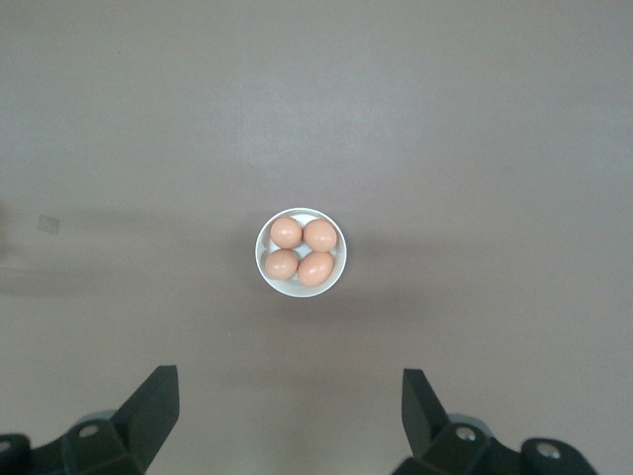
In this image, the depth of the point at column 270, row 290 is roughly 558 mm.
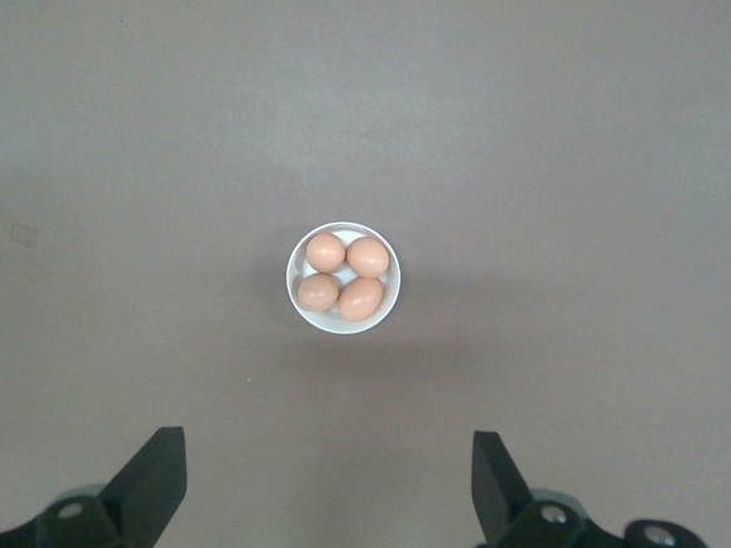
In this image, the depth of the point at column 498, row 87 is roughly 523 mm.
